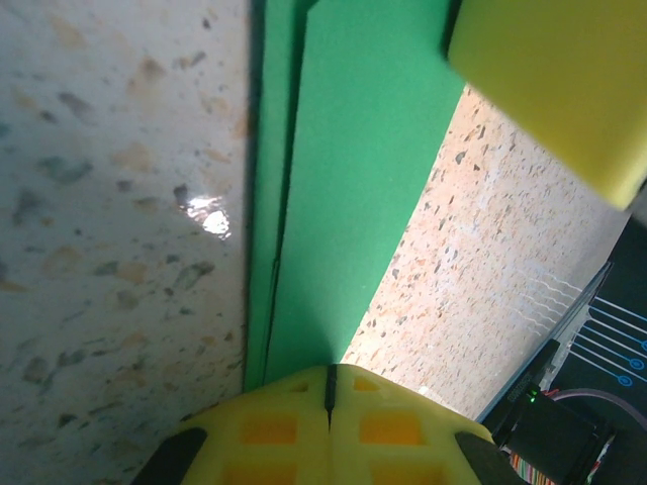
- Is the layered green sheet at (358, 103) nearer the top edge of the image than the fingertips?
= yes
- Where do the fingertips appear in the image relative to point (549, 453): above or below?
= above
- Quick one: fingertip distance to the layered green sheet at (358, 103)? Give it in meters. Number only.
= 0.064
